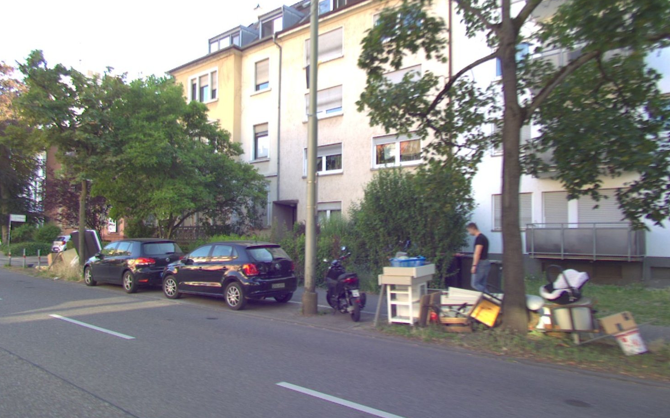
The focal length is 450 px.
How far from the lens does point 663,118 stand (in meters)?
8.93

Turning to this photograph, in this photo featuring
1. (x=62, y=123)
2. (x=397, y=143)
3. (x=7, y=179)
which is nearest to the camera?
(x=62, y=123)

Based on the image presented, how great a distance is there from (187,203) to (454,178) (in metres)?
10.4

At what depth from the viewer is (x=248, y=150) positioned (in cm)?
2554

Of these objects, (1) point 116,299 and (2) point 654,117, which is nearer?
(2) point 654,117

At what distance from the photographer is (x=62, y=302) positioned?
987 cm

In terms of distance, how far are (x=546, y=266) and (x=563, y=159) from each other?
9.41m

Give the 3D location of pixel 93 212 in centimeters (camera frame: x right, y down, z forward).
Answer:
(-1301, 19, 2354)

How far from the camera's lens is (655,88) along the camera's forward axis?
8.20 m

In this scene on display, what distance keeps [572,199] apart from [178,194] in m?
12.6

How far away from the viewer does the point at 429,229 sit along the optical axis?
11566 mm

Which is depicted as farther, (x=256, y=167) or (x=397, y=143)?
(x=256, y=167)

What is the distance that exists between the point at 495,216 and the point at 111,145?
14.4m

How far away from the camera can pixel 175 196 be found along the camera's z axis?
16116mm

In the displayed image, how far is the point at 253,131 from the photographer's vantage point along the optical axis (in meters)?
25.5

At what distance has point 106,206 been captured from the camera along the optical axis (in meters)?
22.9

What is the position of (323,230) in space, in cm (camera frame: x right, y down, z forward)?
(-51, 88, 1919)

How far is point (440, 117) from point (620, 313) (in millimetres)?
4616

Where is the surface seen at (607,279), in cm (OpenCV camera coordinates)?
(866, 220, 1519)

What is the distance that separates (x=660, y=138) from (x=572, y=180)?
1.51 meters

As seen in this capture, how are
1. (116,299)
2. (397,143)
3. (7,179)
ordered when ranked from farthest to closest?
(7,179)
(397,143)
(116,299)

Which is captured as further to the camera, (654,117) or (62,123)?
(62,123)

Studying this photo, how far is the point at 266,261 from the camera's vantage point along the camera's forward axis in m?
9.70
